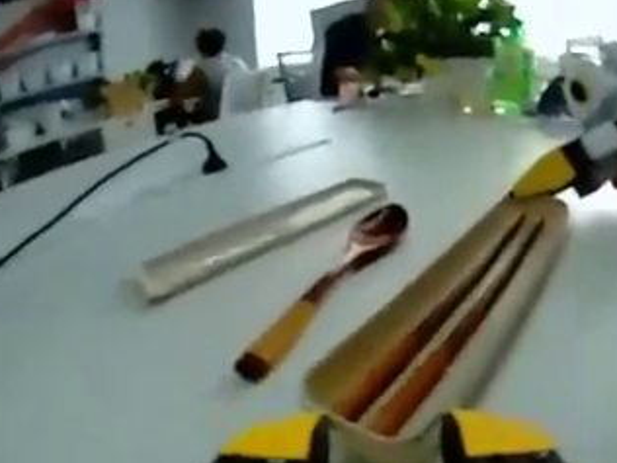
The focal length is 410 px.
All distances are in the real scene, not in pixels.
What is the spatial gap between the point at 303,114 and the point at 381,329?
92.7 cm

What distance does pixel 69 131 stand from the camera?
8.322ft

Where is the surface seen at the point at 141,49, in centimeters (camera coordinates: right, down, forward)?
(-220.6, -224.1, 450.9)

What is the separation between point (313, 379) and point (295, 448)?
0.214 feet

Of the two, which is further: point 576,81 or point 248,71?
point 248,71

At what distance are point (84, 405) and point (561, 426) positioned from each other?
0.695 ft

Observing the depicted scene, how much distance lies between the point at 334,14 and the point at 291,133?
2.51m

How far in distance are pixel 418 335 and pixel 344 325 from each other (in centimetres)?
4.3

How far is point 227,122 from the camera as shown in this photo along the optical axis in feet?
3.60

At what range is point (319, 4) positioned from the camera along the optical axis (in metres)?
3.37

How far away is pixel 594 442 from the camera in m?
0.11

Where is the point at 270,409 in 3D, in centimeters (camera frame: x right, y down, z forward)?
(-1.8, 7.3, 15.8)

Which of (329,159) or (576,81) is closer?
(576,81)

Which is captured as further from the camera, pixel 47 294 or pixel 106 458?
pixel 47 294

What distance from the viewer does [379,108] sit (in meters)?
1.03

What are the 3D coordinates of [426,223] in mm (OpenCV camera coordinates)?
(92, -6, 311)

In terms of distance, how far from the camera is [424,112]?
0.89 metres

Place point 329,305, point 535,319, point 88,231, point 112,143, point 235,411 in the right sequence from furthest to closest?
1. point 112,143
2. point 88,231
3. point 329,305
4. point 535,319
5. point 235,411

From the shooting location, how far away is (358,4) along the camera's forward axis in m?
2.61

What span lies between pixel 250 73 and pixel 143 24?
2.90 meters

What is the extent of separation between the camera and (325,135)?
0.71m

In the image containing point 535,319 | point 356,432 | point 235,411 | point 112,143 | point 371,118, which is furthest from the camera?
point 112,143

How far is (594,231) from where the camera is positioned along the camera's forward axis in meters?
0.26
